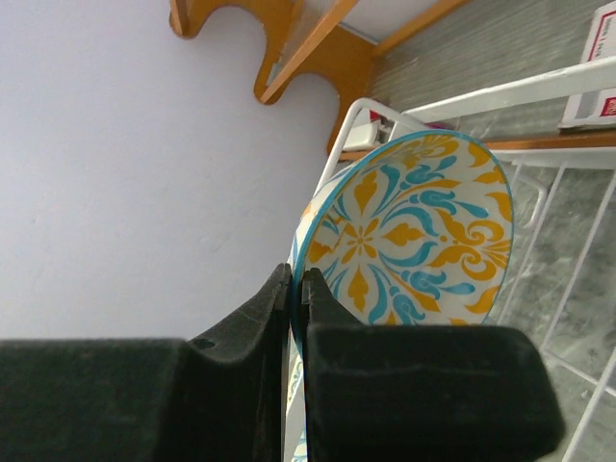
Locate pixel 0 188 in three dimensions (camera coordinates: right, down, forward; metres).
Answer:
(-0.454, -0.058, 0.539)

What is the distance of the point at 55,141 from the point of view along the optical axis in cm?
54.4

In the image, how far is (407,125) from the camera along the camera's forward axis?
0.681 ft

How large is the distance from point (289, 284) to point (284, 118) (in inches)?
20.79

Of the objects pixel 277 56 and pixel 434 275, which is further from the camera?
pixel 277 56

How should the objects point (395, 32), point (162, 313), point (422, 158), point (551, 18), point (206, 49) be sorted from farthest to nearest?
point (162, 313)
point (206, 49)
point (395, 32)
point (551, 18)
point (422, 158)

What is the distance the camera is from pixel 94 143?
0.557 m

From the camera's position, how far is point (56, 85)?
531 mm

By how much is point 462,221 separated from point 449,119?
0.206 metres

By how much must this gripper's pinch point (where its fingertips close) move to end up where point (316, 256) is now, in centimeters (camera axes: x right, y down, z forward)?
(0.3, -0.5, 1.6)

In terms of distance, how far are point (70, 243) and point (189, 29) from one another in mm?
363

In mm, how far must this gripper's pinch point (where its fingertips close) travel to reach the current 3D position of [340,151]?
79

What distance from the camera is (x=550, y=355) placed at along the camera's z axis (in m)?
0.203

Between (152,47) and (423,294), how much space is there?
1.796 ft

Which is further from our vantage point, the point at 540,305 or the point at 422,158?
the point at 540,305

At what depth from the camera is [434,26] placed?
1.464 feet

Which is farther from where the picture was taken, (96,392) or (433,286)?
(433,286)

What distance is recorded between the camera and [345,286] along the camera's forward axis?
0.180 meters

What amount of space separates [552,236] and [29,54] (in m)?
0.659

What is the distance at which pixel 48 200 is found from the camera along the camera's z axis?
55.7 centimetres

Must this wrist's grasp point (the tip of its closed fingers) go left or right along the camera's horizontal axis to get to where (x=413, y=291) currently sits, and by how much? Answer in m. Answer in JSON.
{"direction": "right", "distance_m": 0.054}

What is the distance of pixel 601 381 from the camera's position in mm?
176

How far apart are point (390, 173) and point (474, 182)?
0.043m

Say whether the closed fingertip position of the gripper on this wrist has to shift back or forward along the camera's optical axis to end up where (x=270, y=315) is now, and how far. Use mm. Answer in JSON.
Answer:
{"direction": "back", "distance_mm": 58}

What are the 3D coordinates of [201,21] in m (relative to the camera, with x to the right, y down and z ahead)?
(-0.158, -0.287, 0.521)

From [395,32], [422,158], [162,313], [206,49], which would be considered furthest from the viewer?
[162,313]

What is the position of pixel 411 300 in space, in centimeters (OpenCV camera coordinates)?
(5.0, 3.7, 19.5)
